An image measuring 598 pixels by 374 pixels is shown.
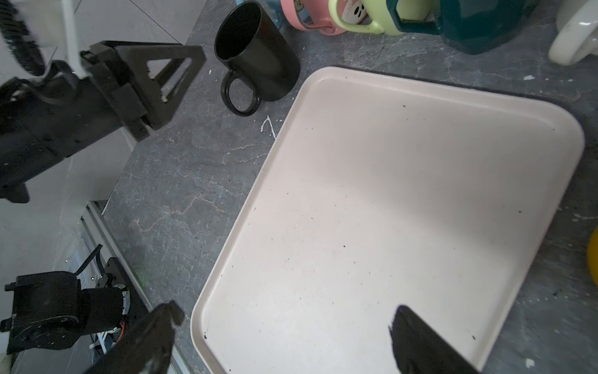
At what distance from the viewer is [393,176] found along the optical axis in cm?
26.6

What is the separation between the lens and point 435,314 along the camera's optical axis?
0.736 feet

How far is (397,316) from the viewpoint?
0.10m

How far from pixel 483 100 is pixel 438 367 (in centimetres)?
24.4

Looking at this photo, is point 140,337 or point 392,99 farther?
point 392,99

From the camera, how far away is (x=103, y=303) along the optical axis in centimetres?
37.8

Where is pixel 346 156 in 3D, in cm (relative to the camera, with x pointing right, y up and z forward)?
(5.4, 3.4, 29.6)

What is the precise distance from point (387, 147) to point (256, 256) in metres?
0.20

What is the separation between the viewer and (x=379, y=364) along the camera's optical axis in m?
0.23

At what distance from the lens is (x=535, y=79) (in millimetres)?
231

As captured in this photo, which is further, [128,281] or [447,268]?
[128,281]

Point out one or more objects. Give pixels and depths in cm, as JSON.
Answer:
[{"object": "beige tray", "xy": [385, 201], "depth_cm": 26.4}]

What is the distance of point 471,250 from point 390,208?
7.1cm

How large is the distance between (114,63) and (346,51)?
0.27 metres

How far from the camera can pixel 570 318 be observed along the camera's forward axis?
0.19m

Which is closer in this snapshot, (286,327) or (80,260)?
(286,327)

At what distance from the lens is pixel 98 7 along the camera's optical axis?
1.552 ft

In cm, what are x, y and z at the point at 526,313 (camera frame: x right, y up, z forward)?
(16.8, -8.7, 20.2)
